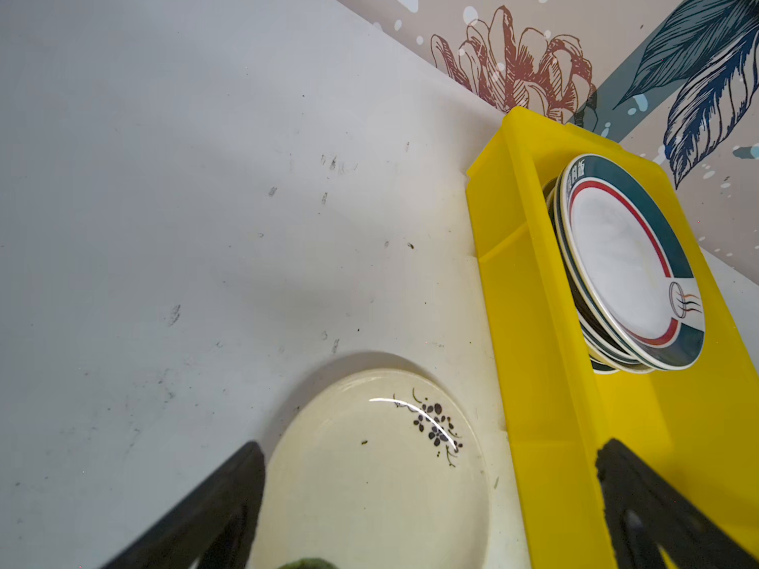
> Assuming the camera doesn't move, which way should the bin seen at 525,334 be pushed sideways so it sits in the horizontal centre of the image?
left
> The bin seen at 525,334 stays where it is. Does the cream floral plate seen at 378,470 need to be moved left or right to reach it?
right
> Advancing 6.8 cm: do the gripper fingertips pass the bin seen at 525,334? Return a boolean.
false
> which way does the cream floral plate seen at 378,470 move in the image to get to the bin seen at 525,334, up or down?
up
